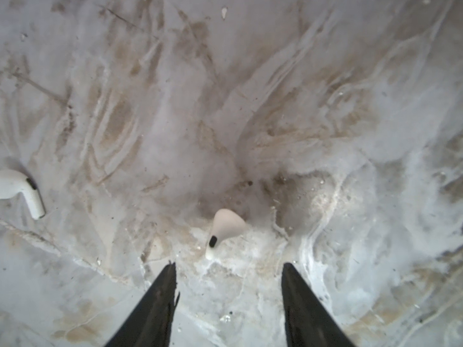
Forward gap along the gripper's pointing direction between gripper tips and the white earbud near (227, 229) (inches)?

~1 in

